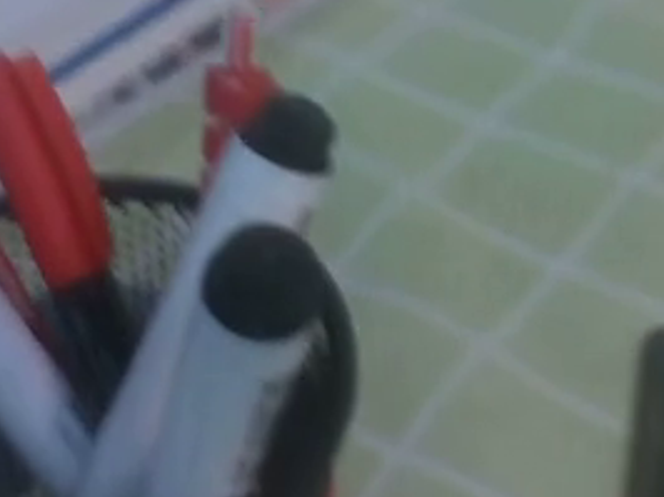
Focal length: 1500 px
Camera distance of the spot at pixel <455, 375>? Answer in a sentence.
That's 371 mm.
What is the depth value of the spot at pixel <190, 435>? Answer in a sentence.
That's 208 mm.
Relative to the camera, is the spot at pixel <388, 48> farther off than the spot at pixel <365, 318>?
yes
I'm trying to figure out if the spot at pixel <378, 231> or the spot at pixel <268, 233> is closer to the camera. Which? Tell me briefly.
The spot at pixel <268, 233>.
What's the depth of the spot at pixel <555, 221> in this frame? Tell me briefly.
411 mm or so.
